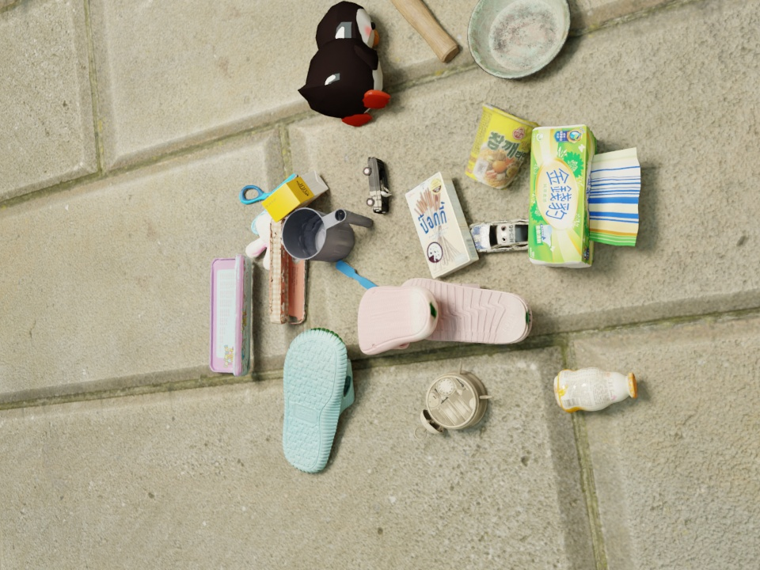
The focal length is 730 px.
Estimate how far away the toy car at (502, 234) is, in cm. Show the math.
Edges: (471, 236), (528, 232)
True span ≈ 8.6 cm
Span in the image = √((528 − 471)² + (236 − 232)²) = 57 px
Distance from the camera = focal length × true span / span in the image = 730 × 8.6 / 57 = 110.1 cm
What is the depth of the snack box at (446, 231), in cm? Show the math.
Edges: (426, 179), (457, 270)
True span ≈ 15.1 cm
Span in the image = √((457 − 426)² + (270 − 179)²) = 96 px
Distance from the camera = focal length × true span / span in the image = 730 × 15.1 / 96 = 114.8 cm
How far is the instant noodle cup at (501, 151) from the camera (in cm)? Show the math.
Edges: (510, 113), (488, 186)
True span ≈ 11.4 cm
Span in the image = √((510 − 488)² + (186 − 113)²) = 76 px
Distance from the camera = focal length × true span / span in the image = 730 × 11.4 / 76 = 109.5 cm
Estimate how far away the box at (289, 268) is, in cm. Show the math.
Edges: (283, 220), (283, 324)
True span ≈ 17.7 cm
Span in the image = 324 − 220 = 104 px
Distance from the camera = focal length × true span / span in the image = 730 × 17.7 / 104 = 124.2 cm
